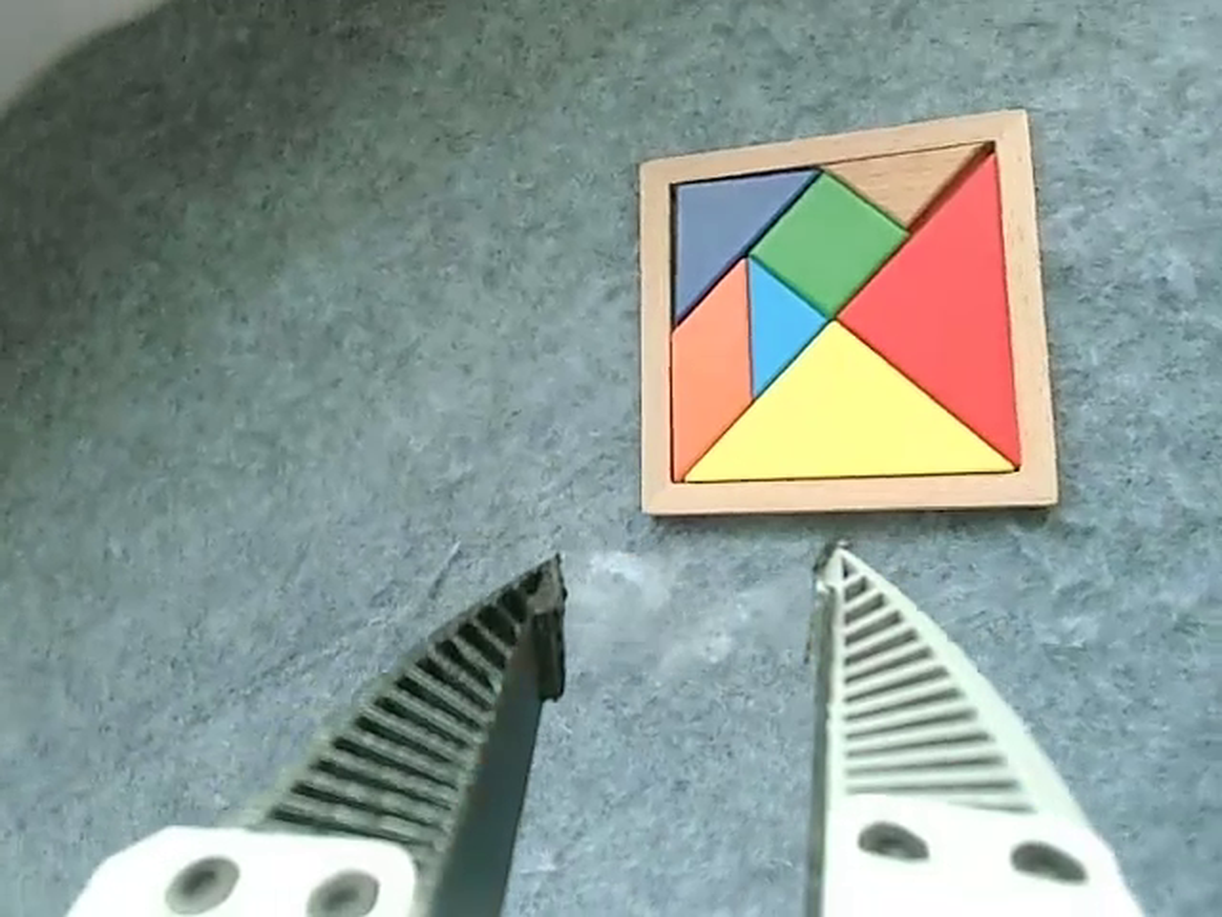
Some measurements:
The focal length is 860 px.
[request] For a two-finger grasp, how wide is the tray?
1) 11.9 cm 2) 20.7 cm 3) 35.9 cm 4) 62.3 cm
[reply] 1
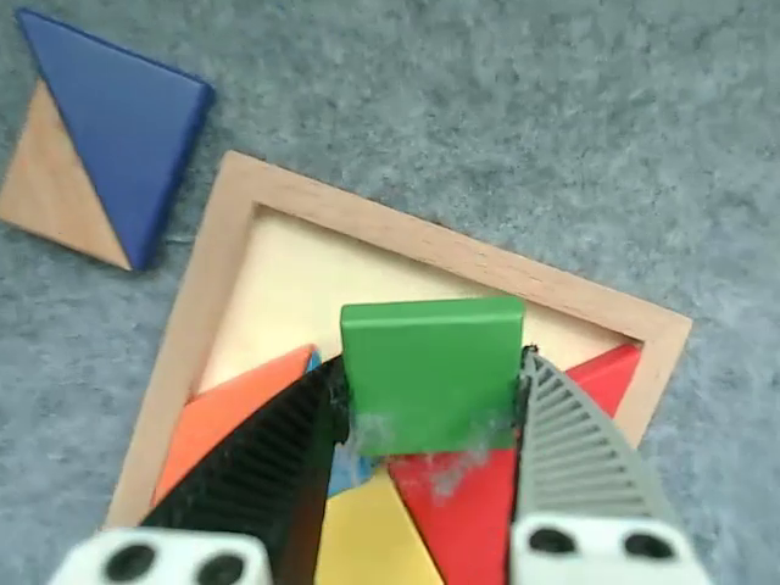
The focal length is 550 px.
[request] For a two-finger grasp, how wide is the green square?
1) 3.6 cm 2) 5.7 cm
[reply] 1
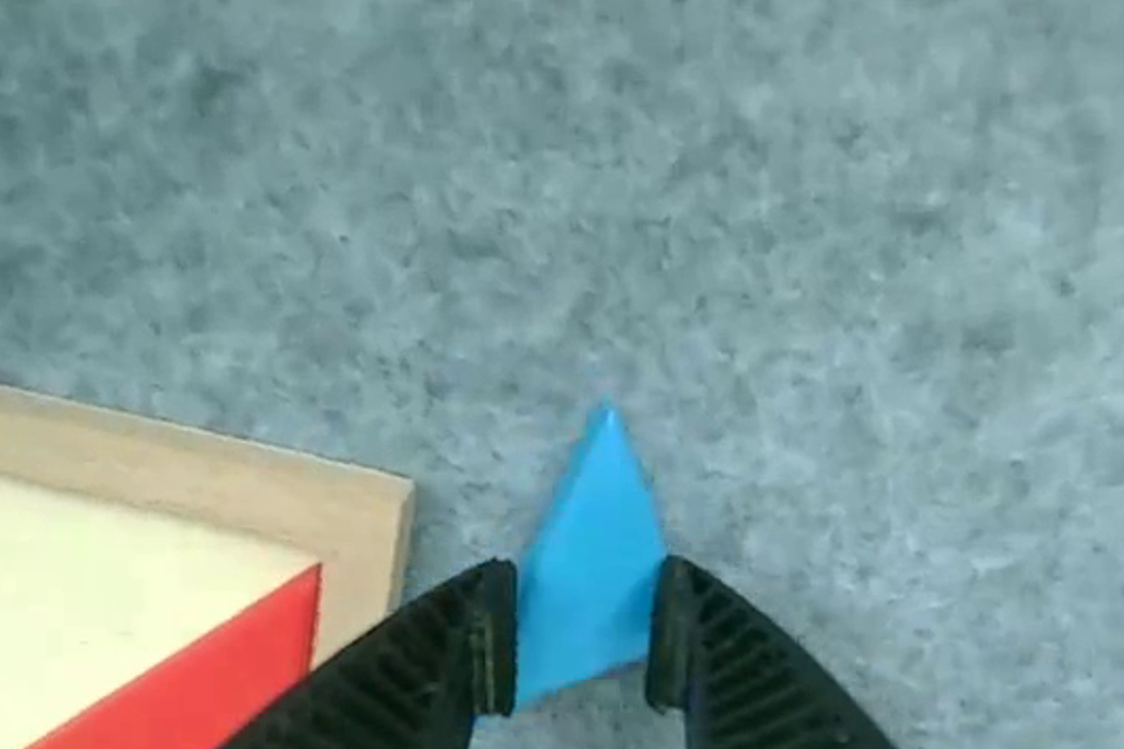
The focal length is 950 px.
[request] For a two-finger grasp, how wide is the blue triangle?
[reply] 1.7 cm
